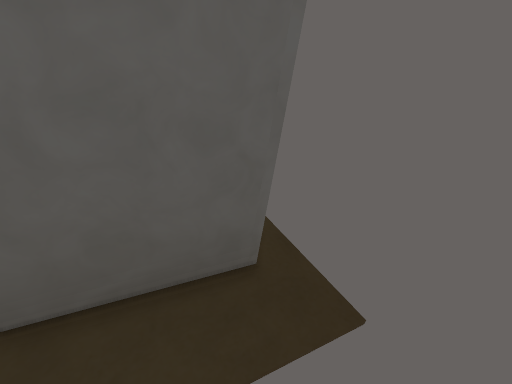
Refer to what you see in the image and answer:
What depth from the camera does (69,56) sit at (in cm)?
120.5

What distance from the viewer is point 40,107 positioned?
4.062ft

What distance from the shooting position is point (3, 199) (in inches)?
52.50

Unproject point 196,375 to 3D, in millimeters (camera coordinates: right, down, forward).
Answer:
(-363, 1119, 1586)

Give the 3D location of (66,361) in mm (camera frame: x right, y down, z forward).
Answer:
(-1129, 1010, 1550)

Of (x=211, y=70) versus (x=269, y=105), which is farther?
(x=269, y=105)

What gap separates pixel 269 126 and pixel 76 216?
4.490 ft

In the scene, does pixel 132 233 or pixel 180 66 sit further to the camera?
pixel 132 233

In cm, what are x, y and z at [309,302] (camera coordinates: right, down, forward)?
(45.6, 94.2, 221.7)

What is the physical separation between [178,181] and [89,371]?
1.231 m

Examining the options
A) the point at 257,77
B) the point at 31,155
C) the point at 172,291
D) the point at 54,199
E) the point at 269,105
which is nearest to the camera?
the point at 31,155

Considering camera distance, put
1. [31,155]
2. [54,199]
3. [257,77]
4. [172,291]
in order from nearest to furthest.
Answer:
[31,155], [54,199], [257,77], [172,291]

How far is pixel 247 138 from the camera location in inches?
73.18

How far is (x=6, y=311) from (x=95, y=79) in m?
1.522

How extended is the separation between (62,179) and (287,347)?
1776 mm

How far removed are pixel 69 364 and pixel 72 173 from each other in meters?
1.131

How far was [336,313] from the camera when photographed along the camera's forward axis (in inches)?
84.88

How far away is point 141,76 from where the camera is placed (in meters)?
1.377

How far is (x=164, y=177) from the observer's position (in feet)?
5.559

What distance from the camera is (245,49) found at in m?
1.570

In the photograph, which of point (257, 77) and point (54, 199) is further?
point (257, 77)

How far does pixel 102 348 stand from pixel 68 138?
1301mm

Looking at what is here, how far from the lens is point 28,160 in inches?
51.55
